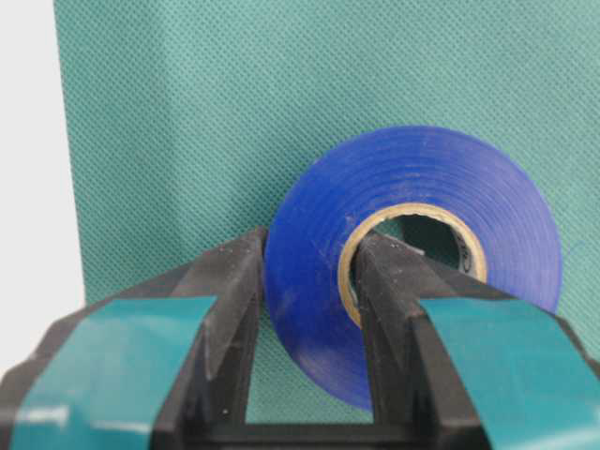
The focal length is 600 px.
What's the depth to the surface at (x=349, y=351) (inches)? 5.7 in.
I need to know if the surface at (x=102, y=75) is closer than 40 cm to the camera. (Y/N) Y.
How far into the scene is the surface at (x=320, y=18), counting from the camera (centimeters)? 15.6 cm.
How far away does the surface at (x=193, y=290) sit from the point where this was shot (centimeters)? 10.4 cm.
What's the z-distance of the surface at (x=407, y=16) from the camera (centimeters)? 15.5 cm.
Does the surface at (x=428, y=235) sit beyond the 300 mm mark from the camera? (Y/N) N.
